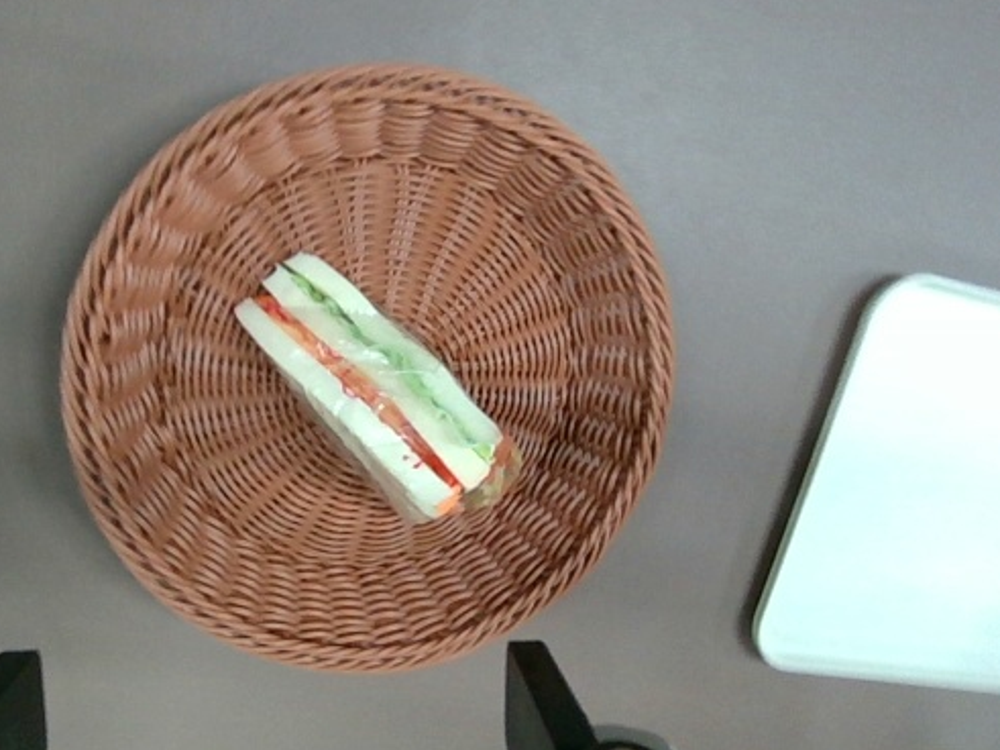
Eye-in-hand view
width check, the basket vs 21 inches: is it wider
Nope
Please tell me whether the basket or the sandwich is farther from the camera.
The basket, by depth.
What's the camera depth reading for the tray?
The depth is 20.3 inches.
